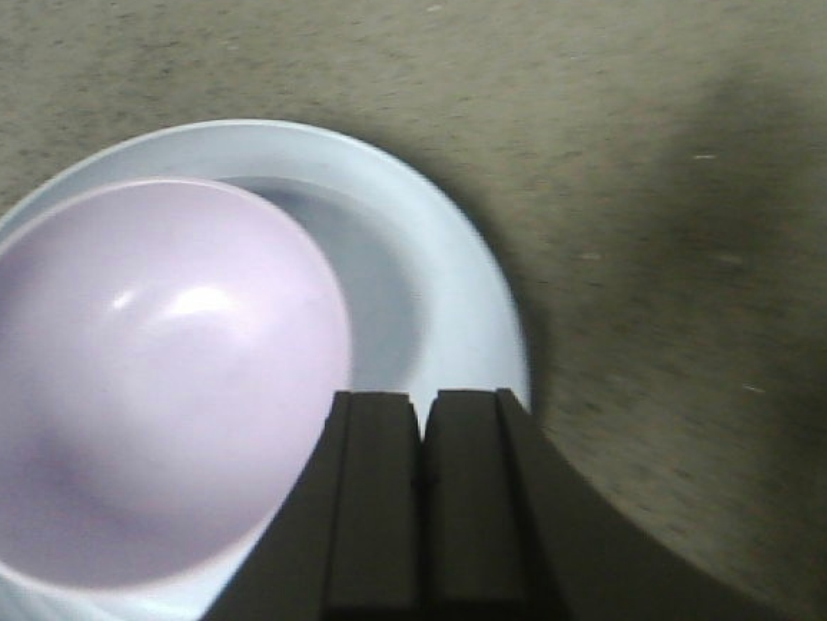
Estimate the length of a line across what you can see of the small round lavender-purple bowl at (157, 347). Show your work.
True span ≈ 12.6 cm
Endpoints: (157, 178), (157, 581)
Span in pixels = 581 − 178 = 403 px
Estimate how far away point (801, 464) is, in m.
0.27
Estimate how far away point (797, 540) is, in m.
0.26
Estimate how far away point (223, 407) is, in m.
0.26
